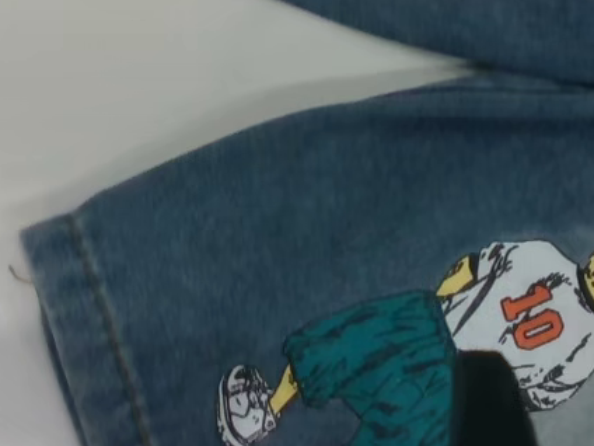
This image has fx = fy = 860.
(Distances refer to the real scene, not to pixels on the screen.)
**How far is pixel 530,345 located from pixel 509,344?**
~0.6 centimeters.

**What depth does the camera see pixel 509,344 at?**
~21.6 centimeters.

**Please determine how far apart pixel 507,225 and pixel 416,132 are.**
~3.3 centimeters.

